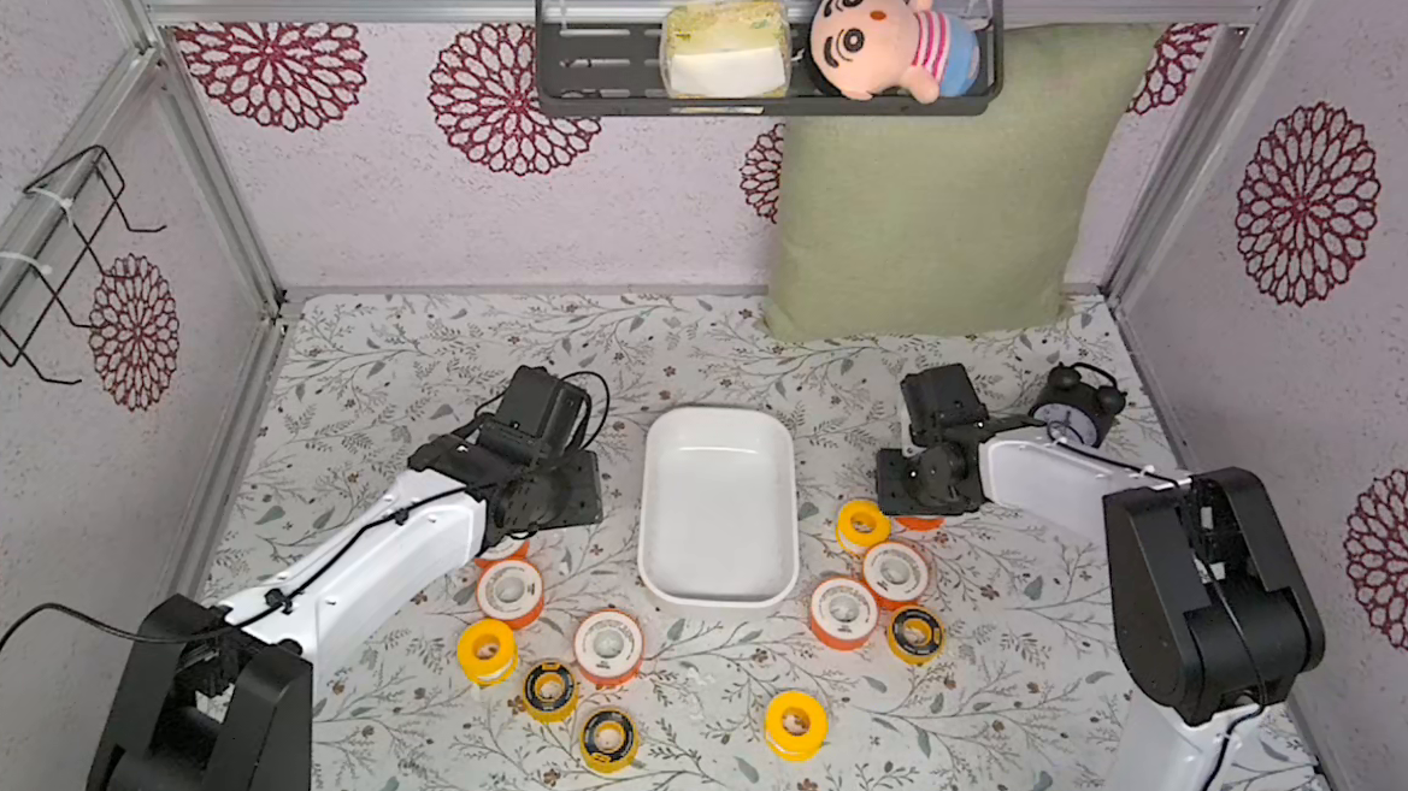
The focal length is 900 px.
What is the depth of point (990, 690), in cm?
89.2
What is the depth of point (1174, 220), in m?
1.16
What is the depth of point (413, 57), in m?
1.01
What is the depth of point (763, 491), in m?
1.02
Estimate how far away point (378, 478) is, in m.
1.05
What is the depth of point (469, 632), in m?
0.91
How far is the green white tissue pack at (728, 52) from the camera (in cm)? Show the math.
Physical span ≈ 13.5 cm
Edge pixels: (661, 52), (794, 52)
Apparent span = 794 − 661 = 133 px
Depth = focal length × physical span ÷ apparent span = 900 × 13.5 ÷ 133 = 91.4 cm
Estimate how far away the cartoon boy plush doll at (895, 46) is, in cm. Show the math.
Physical span ≈ 17.3 cm
Edge pixels: (811, 21), (979, 71)
Apparent span = √((979 − 811)² + (71 − 21)²) = 175 px
Depth = focal length × physical span ÷ apparent span = 900 × 17.3 ÷ 175 = 89.0 cm
